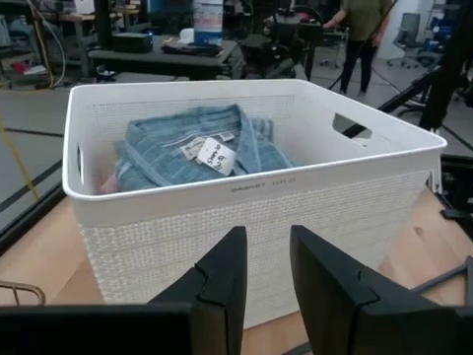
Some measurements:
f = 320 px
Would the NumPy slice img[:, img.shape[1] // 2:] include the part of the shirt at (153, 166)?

no

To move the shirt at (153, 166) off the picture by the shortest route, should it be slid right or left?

left

